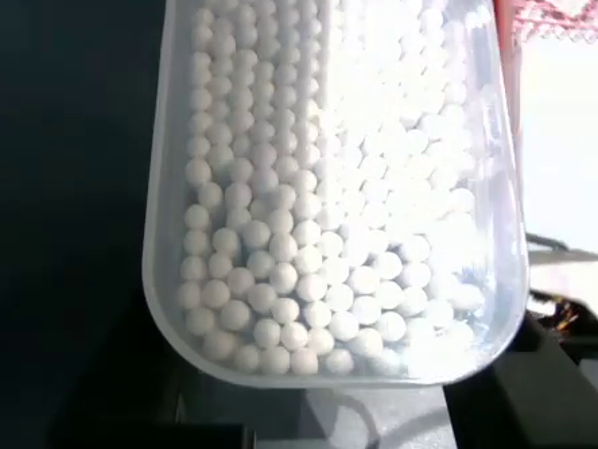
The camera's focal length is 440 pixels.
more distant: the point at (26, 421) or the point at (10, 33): The point at (10, 33)
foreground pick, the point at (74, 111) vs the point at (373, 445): The point at (373, 445)
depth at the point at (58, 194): 20 centimeters
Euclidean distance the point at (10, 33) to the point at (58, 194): 10 centimeters
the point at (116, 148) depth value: 21 centimeters
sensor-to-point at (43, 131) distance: 21 centimeters
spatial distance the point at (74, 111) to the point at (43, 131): 2 centimeters
